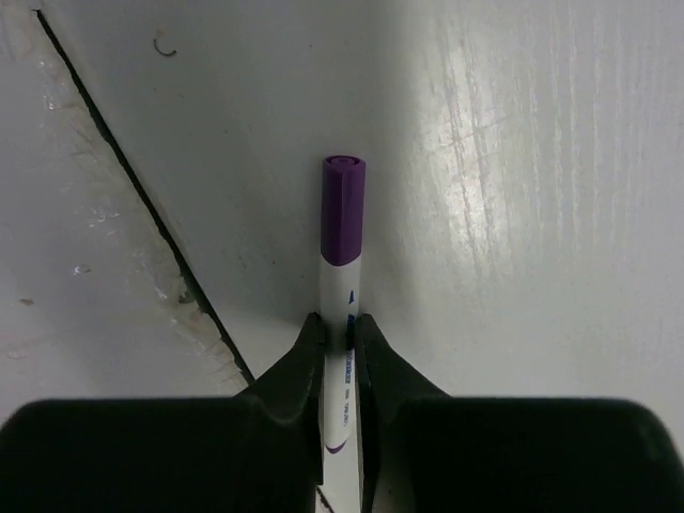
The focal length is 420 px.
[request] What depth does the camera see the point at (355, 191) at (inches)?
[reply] 4.6 inches
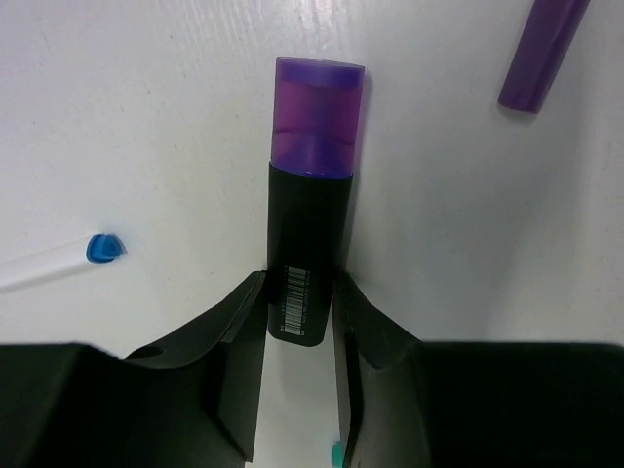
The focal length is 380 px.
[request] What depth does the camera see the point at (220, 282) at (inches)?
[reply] 6.3 inches
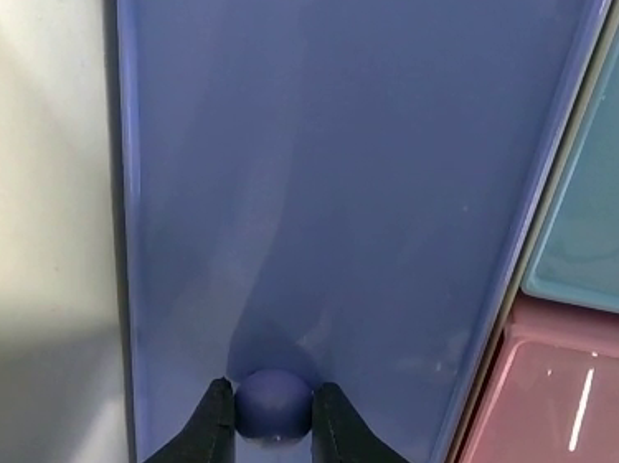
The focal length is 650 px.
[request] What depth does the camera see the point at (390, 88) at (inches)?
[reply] 4.3 inches
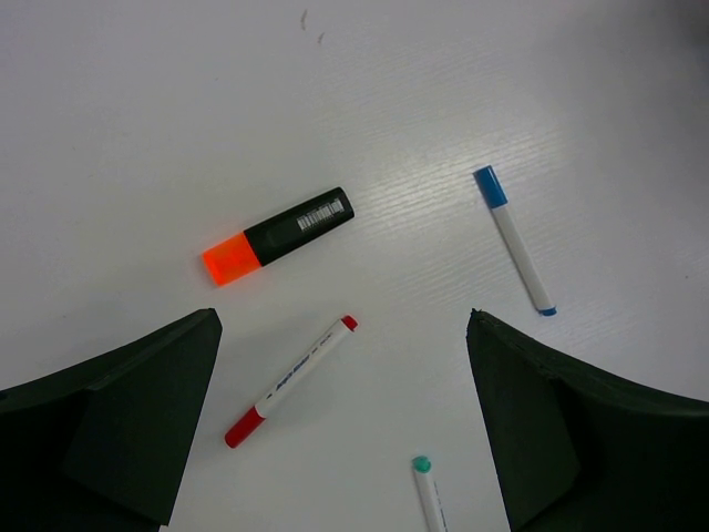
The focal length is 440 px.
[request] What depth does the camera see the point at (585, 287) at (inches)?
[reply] 13.2 inches
